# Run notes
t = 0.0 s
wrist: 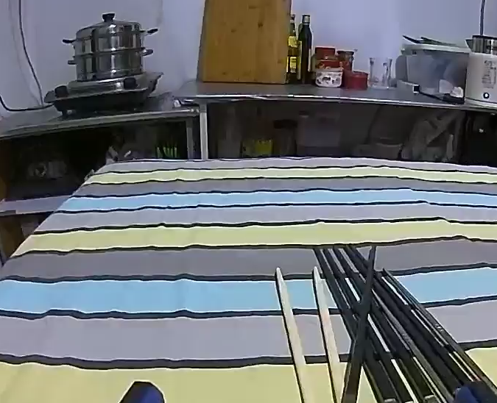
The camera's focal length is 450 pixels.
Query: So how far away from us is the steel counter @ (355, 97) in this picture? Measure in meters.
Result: approximately 1.35 m
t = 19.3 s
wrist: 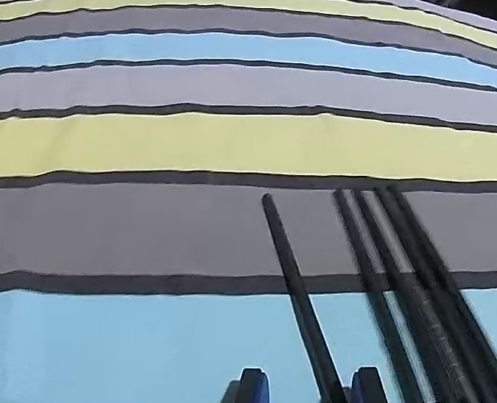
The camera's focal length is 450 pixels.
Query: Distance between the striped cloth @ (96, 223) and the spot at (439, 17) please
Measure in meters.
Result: approximately 0.37 m
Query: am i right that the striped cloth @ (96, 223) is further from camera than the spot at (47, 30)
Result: no
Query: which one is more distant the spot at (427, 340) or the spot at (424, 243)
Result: the spot at (424, 243)
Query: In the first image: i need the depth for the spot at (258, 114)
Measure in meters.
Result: approximately 1.63 m
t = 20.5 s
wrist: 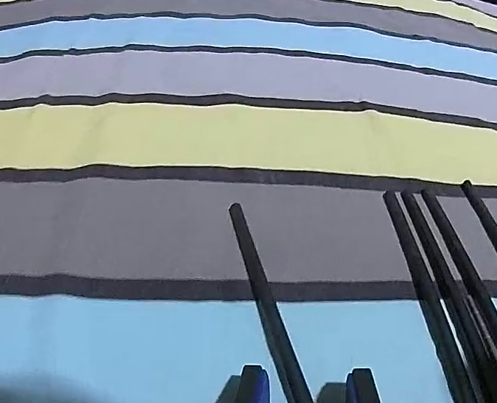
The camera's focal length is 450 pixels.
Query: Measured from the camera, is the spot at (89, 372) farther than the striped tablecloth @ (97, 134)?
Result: no
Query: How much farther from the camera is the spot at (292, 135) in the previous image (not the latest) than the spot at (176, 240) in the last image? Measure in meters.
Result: 0.06 m
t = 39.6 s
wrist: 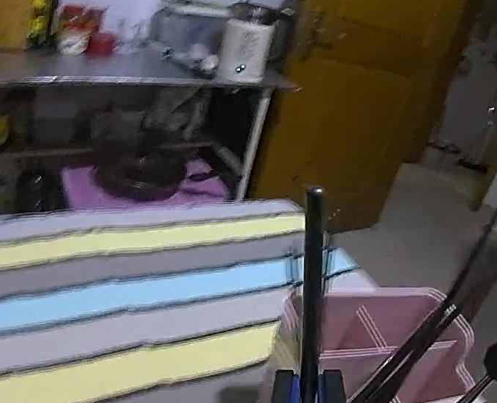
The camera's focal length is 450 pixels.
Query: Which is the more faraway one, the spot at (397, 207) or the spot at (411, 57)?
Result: the spot at (397, 207)
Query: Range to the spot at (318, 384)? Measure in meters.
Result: approximately 0.11 m
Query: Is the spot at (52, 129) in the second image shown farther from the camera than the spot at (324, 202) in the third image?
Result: yes
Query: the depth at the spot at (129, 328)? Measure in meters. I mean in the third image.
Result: approximately 0.13 m
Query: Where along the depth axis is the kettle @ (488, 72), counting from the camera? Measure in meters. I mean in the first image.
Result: approximately 1.27 m
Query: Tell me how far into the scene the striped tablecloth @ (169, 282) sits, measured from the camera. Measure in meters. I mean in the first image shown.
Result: approximately 0.36 m
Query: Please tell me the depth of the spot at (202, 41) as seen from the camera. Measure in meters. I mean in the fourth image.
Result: approximately 1.47 m
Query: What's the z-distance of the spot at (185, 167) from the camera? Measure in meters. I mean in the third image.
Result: approximately 0.18 m
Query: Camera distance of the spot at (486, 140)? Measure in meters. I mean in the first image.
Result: approximately 1.58 m
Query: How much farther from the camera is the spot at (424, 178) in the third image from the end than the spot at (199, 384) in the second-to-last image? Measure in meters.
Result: 0.08 m
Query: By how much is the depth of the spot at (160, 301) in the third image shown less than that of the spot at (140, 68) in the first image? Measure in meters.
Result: 1.30 m
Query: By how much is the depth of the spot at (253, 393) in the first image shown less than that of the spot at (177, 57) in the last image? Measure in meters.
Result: 1.22 m
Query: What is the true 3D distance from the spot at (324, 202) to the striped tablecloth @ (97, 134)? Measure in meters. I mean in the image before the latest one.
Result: approximately 0.10 m
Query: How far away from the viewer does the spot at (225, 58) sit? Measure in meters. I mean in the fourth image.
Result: approximately 1.34 m
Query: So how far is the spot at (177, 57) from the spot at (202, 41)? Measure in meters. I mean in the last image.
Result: approximately 0.10 m
